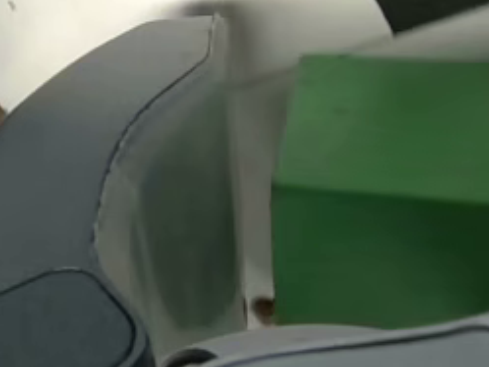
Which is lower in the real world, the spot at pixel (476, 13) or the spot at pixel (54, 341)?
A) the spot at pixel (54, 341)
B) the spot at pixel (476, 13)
B
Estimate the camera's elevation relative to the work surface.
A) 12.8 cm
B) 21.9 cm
A
